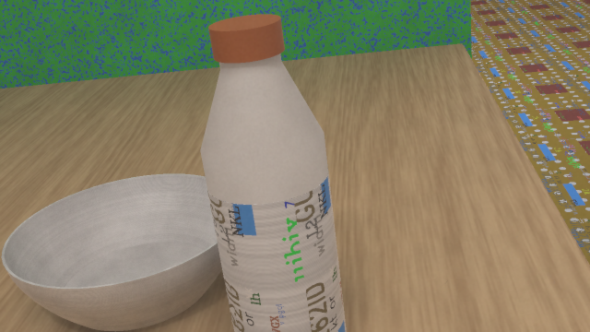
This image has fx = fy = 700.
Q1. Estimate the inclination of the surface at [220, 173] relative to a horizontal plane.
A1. 90 deg

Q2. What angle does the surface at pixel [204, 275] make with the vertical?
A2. 27 deg

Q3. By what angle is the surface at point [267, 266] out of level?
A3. 90 deg

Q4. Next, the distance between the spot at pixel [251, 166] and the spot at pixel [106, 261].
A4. 22 cm

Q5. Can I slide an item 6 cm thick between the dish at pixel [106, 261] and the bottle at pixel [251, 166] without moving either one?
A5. no

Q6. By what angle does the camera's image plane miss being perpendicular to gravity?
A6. 67 deg

